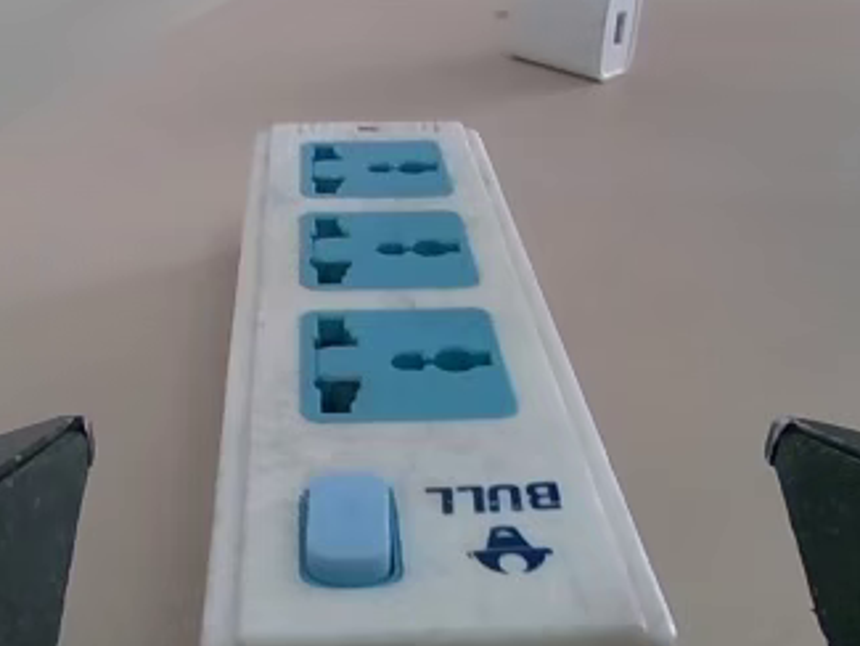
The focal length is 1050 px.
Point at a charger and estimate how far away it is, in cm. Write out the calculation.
Position in the image: (575, 17)
Opposite edges: (506, 2), (635, 32)
Size in pixels = √((635 − 506)² + (32 − 2)²) = 132 px
Real size ≈ 5.0 cm
Distance = focal length × real size / size in pixels = 1050 × 5.0 / 132 = 39.8 cm
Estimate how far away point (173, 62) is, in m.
0.423
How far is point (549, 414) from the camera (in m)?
0.155
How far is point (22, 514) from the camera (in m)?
0.082
